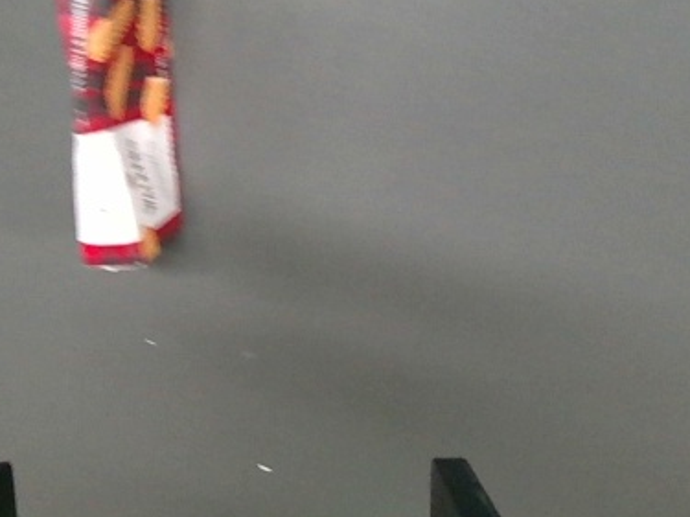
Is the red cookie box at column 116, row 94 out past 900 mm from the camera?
nope

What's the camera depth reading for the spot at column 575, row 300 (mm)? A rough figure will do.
It's about 575 mm away.

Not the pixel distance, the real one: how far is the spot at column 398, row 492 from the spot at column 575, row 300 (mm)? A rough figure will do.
It's about 221 mm.

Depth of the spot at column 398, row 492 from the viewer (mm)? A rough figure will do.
I'd estimate 629 mm.

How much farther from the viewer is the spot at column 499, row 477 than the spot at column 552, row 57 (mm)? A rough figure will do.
105 mm farther.

